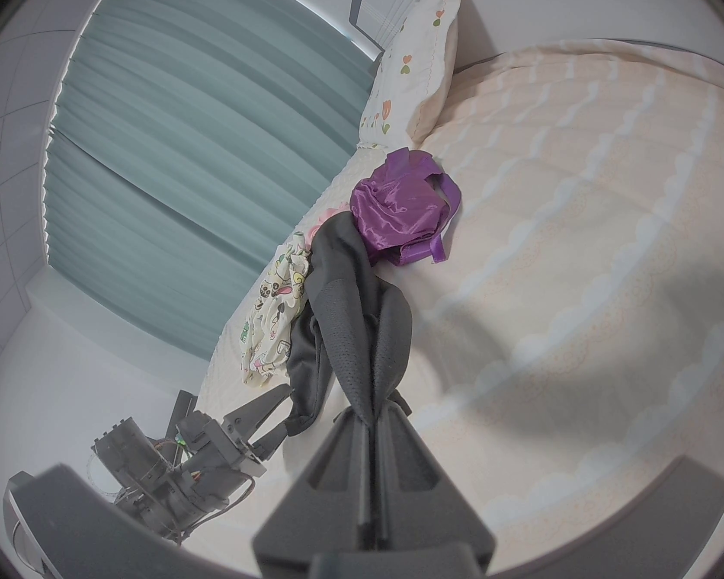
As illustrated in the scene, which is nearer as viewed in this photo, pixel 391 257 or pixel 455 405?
pixel 455 405

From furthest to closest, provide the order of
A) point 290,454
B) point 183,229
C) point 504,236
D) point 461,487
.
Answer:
point 183,229 → point 290,454 → point 504,236 → point 461,487

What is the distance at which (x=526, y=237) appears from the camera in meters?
0.152

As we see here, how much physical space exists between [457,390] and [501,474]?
0.062m

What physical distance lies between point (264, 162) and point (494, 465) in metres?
1.595

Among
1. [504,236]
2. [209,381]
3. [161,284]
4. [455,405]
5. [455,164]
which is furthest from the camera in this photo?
[161,284]

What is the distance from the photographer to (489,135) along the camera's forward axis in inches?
9.76

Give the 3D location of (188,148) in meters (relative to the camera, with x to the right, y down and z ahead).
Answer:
(-1.110, -0.895, 1.063)

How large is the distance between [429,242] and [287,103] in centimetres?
139.3

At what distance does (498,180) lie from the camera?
7.89 inches

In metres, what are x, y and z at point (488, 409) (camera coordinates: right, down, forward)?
(0.079, 0.076, 0.119)

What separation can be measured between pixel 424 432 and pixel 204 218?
1808 millimetres

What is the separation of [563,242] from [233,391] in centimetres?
77.1

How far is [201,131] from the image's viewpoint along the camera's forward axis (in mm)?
1015

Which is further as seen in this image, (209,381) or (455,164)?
(209,381)

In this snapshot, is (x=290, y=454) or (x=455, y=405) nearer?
(x=455, y=405)

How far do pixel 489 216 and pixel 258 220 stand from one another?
158.0 cm

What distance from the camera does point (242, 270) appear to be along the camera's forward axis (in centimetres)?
168.1

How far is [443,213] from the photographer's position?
22.5cm

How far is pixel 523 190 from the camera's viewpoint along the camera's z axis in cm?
17.0

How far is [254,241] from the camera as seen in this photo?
1547mm

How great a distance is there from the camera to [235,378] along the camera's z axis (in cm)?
61.4

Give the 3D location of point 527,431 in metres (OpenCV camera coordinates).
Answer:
(0.093, 0.080, 0.095)
